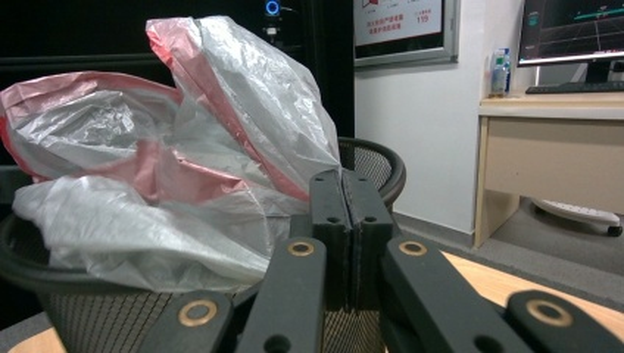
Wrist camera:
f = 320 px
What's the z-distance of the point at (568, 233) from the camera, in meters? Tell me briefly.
Seen from the camera, the point at (568, 233) lies at a depth of 1.643 meters.
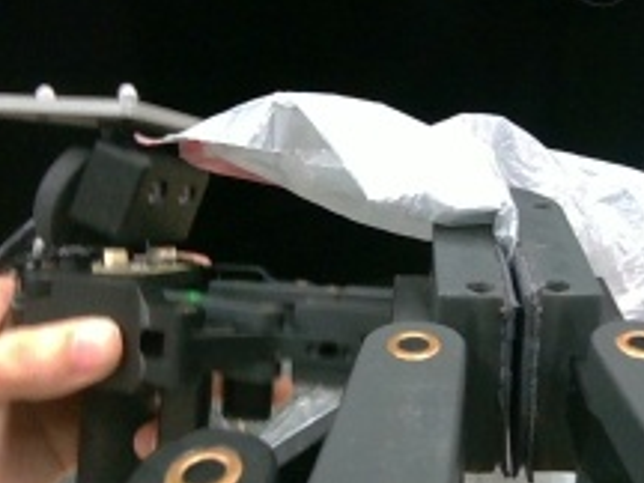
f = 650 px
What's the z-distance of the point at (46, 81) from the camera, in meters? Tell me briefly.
Seen from the camera, the point at (46, 81) lies at a depth of 1.149 meters.
